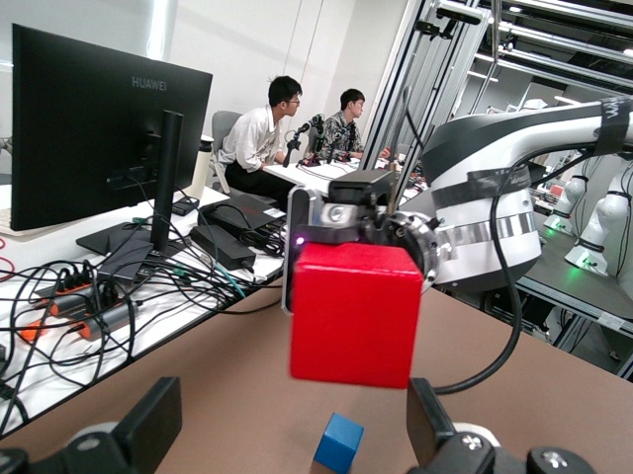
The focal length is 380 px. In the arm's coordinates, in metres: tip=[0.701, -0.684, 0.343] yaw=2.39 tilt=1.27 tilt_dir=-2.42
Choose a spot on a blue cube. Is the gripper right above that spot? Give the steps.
Blue cube: at (339, 443)
Where the gripper would land: below the image
Gap right in the image ~ 0.128 m
Gap up in the image ~ 0.236 m
Image right, in the arm's axes = (cos(yaw), sin(yaw)) = (cos(2.39), sin(2.39)) = (-0.731, 0.683)
Image up, in the arm's axes = (-sin(yaw), cos(yaw)) = (-0.683, -0.731)
Move = gap right * image right + gap up * image up = 0.128 * (-0.731, 0.683) + 0.236 * (-0.683, -0.731) = (-0.255, -0.085) m
Goal = tip + move = (0.701, -0.684) + (-0.255, -0.085) = (0.446, -0.769) m
Distance to move = sqrt((-0.255)**2 + (-0.085)**2) = 0.269 m
Lined up (within 0.02 m)? 0.269 >= 0.02, so no
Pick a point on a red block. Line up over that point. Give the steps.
Red block: at (357, 291)
Where the gripper would land: below the image
Gap right in the image ~ 0.022 m
Gap up in the image ~ 0.042 m
Image right, in the arm's axes = (cos(yaw), sin(yaw)) = (cos(2.39), sin(2.39)) = (-0.731, 0.683)
Image up, in the arm's axes = (-sin(yaw), cos(yaw)) = (-0.683, -0.731)
Move = gap right * image right + gap up * image up = 0.022 * (-0.731, 0.683) + 0.042 * (-0.683, -0.731) = (-0.045, -0.016) m
Goal = tip + move = (0.701, -0.684) + (-0.045, -0.016) = (0.656, -0.700) m
Distance to move = sqrt((-0.045)**2 + (-0.016)**2) = 0.048 m
Lined up to begin with (within 0.02 m)? 0.048 >= 0.02, so no
